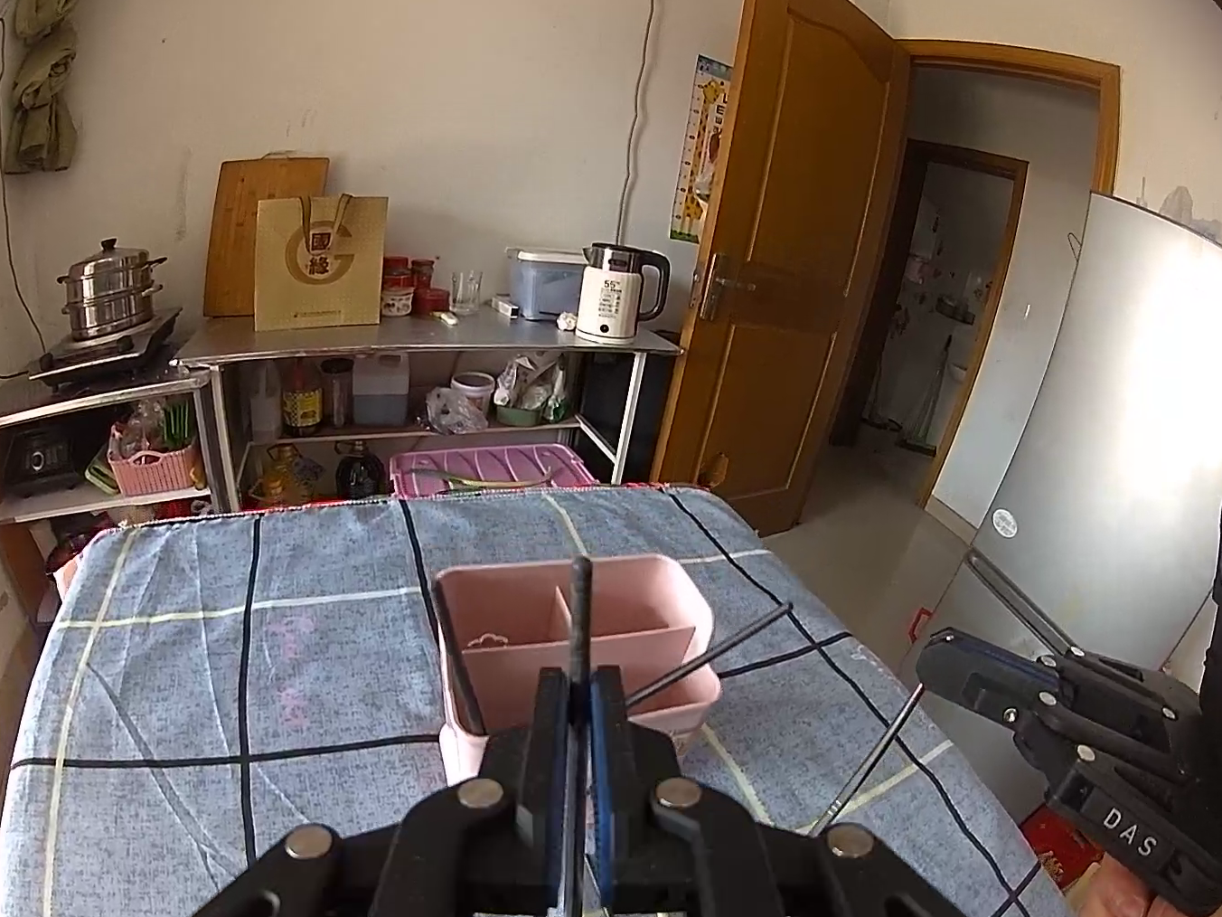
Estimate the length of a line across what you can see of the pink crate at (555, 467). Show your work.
Actual span ~ 54.3 cm
Edge pixels: (390, 476), (582, 462)
Span in the image = sqrt((582 - 390)**2 + (476 - 462)**2) = 193 px
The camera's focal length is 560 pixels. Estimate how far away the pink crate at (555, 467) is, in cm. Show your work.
Depth = focal length * actual span / span in the image = 560 * 54.3 / 193 = 157.6 cm
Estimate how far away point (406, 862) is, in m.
0.07
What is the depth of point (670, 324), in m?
1.75
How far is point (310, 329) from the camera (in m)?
1.14
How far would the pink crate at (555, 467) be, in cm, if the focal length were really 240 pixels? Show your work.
Depth = focal length * actual span / span in the image = 240 * 54.3 / 193 = 67.5 cm
